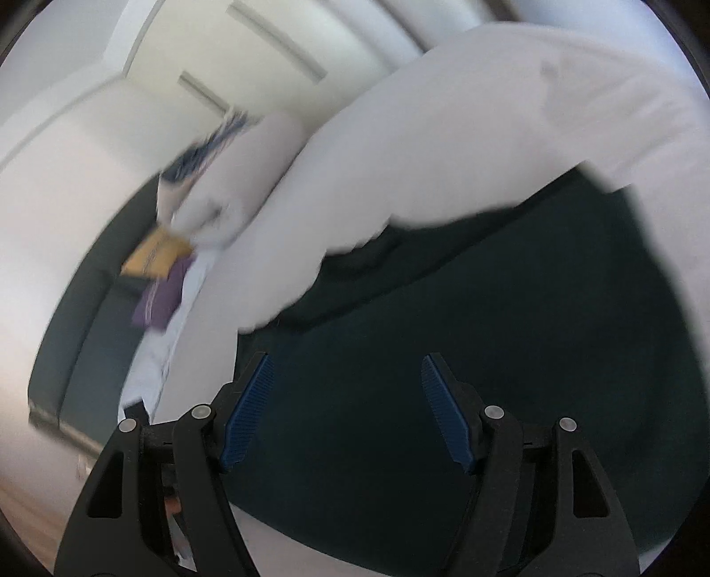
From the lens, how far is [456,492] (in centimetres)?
13.9

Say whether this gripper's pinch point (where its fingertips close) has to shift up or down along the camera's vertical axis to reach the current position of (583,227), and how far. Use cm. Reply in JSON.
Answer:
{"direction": "up", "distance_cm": 9.4}

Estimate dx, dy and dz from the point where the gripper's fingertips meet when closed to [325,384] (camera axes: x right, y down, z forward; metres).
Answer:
(-0.029, 0.054, 0.148)

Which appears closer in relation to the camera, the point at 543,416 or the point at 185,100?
the point at 543,416

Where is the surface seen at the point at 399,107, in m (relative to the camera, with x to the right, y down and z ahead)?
(0.128, -0.520, 0.627)

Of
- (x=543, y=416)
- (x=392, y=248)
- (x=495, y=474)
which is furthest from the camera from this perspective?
(x=392, y=248)

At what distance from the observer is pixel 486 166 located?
291mm

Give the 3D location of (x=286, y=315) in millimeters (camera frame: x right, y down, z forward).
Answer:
(-98, 28, 403)

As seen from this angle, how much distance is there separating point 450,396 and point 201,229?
146.5cm

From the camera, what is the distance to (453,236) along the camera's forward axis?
266 millimetres

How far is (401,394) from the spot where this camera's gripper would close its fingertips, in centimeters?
10.2

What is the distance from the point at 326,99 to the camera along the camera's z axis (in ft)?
7.10

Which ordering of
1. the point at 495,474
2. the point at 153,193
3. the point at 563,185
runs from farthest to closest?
the point at 153,193 > the point at 563,185 > the point at 495,474

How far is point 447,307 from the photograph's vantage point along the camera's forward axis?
0.749 feet

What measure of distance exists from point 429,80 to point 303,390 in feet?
2.88

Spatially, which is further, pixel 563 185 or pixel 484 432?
pixel 563 185

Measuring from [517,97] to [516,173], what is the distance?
217 millimetres

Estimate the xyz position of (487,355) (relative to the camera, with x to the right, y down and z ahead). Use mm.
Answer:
(98, 42, 182)

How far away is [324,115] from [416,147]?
2.45 m

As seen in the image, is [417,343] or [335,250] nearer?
[417,343]

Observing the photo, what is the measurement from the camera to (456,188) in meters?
0.31

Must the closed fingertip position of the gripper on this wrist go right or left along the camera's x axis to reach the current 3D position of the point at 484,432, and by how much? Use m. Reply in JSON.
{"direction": "right", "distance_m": 0.038}

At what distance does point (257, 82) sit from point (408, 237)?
2.79 metres

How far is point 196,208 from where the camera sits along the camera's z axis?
42.57 inches

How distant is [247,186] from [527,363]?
1203 millimetres

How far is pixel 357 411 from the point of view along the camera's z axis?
0.762 ft

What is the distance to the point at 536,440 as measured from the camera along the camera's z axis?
0.210 feet
